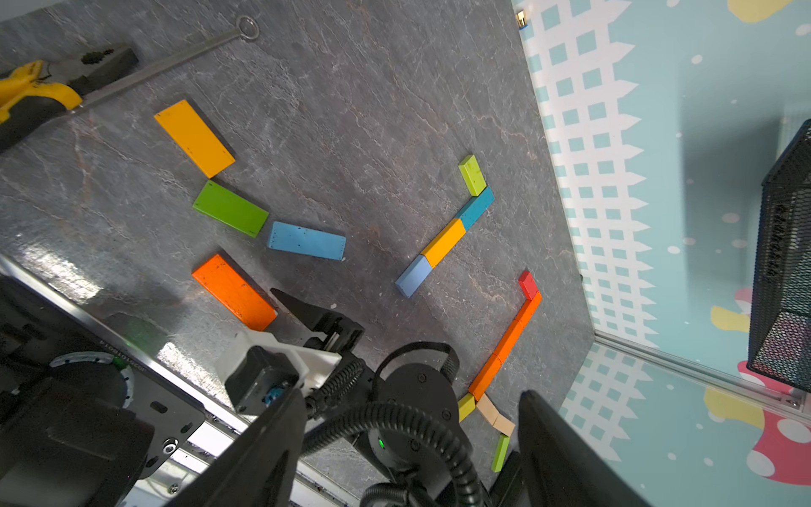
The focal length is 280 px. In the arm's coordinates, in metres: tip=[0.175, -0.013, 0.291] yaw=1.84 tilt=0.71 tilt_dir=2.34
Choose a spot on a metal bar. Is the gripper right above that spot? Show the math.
Metal bar: pixel (175, 56)
Going straight down, the gripper lands at: (257, 261)
Gap right in the picture ≈ -0.053 m
Gap up in the picture ≈ 0.186 m
Picture right, in the arm's axes = (cos(yaw), sin(yaw)) = (cos(1.84), sin(1.84)) = (-0.266, 0.964)
Picture up, in the arm's axes = (-sin(yaw), cos(yaw)) = (-0.964, -0.266)
Move = gap right · picture right + gap up · picture up = -0.053 · (-0.266, 0.964) + 0.186 · (-0.964, -0.266) = (-0.165, -0.101) m
New position = tip + move = (0.175, -0.013) + (-0.165, -0.101) = (0.010, -0.114) m
Distance to move = √((-0.165)² + (-0.101)²) = 0.193 m
Lined up (within 0.02 m)? 0.193 ≥ 0.02, so no
